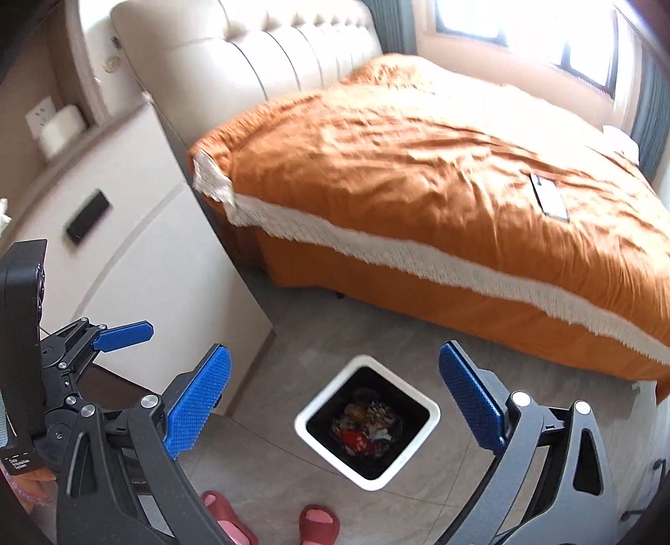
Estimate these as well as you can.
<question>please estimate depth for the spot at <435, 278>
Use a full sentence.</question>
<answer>The depth of the spot at <435, 278> is 50.4 centimetres.</answer>
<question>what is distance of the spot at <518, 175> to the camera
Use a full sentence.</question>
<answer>In camera coordinates, the spot at <518, 175> has a depth of 45.2 centimetres.</answer>
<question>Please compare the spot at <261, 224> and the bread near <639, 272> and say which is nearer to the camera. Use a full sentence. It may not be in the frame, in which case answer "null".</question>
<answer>null</answer>
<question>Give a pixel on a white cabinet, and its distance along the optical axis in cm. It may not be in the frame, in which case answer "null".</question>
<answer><138, 252>, 30.4 centimetres</answer>
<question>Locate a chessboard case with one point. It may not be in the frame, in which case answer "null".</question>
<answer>null</answer>
